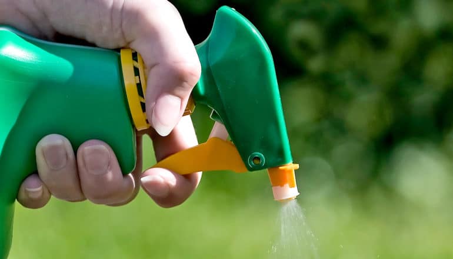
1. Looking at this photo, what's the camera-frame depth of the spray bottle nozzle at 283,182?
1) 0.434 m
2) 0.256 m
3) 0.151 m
1) 0.434 m
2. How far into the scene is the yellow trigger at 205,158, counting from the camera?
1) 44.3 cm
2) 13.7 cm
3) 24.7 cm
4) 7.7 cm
1) 44.3 cm
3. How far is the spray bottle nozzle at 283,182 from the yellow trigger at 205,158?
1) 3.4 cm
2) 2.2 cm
1) 3.4 cm
